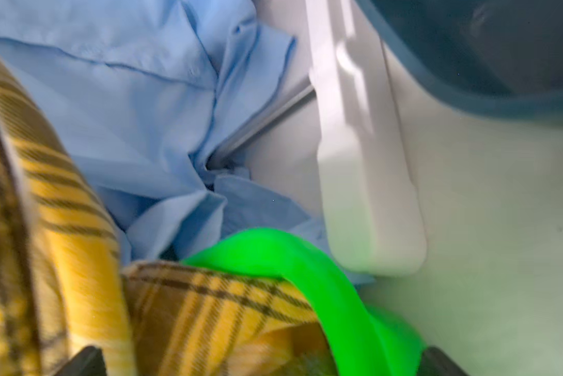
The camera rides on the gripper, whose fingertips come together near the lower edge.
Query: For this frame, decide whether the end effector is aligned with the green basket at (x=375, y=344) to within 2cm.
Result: No.
